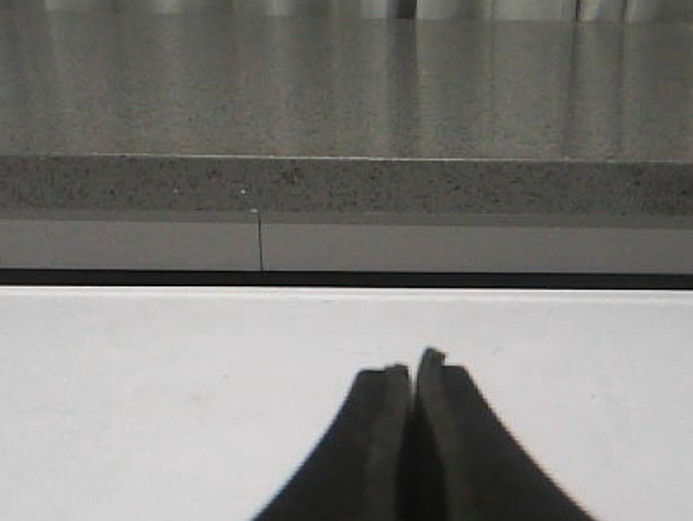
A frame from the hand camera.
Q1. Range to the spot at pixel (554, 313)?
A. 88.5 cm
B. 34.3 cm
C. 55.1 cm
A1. C

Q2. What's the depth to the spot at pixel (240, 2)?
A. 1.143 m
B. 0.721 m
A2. A

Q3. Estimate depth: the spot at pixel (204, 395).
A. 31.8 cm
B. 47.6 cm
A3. B

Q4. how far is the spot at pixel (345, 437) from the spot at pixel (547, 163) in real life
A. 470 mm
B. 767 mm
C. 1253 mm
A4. A

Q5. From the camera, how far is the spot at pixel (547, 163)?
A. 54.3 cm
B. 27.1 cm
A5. A

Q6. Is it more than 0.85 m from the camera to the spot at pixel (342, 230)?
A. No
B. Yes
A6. A

